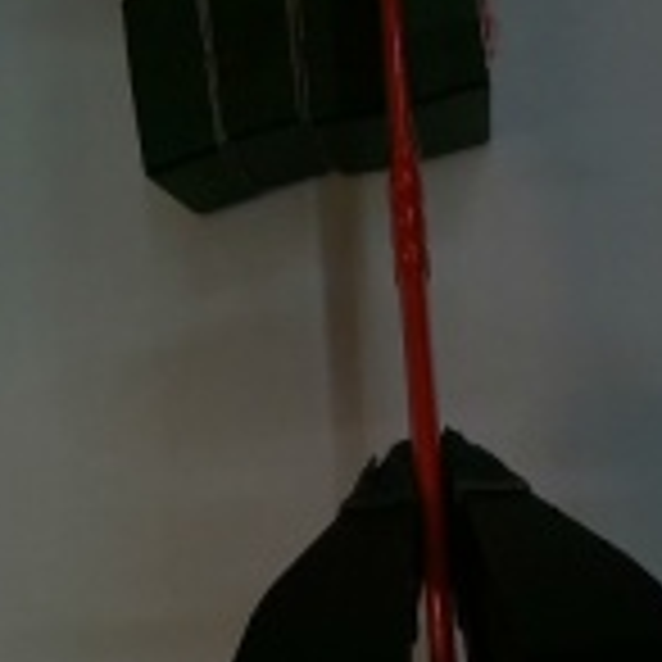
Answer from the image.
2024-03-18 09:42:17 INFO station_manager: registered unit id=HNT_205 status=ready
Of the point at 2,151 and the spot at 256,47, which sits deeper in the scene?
the point at 2,151

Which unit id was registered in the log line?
HNT_205

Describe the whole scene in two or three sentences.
A dim view shows a long, thin red strand running from the top of the photo down between two dark gripper fingers at the bottom. At the top is a dark, blocky object with pale lines along it. The background is a plain, pale greyish surface with a faint darker streak.

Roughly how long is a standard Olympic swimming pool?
50 metres

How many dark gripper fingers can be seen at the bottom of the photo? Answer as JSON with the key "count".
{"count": 2}

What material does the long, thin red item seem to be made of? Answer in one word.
Plastic

